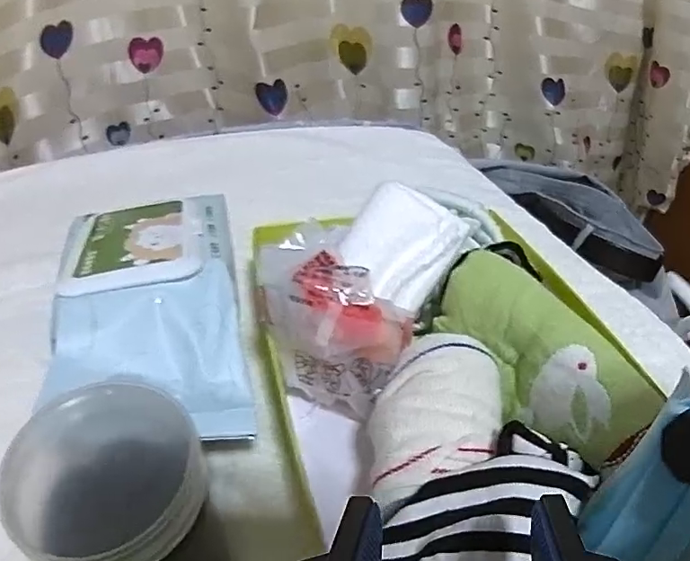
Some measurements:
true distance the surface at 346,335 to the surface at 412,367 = 27 mm
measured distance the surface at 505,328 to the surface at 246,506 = 124 mm
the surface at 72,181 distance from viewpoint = 463 mm
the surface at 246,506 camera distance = 199 mm
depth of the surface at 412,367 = 199 mm
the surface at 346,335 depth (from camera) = 205 mm
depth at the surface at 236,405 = 198 mm
